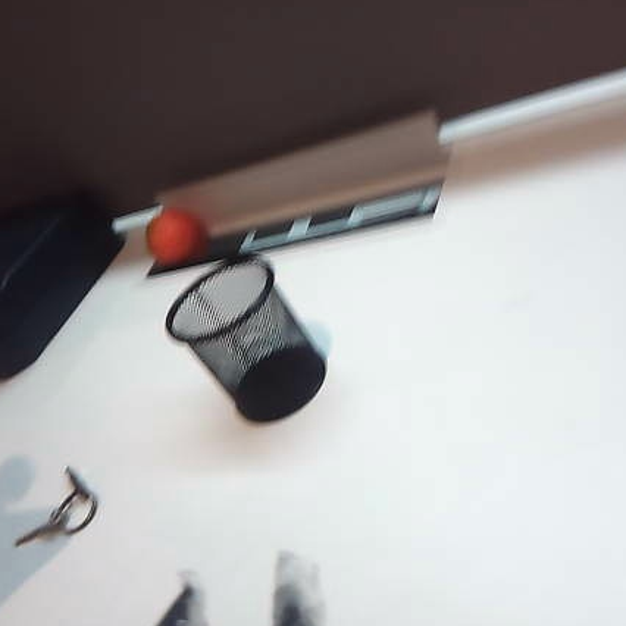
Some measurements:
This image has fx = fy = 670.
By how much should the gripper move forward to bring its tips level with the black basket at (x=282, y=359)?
35.5 centimeters.

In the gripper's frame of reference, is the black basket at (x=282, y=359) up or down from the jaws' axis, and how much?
19.6 centimeters down.

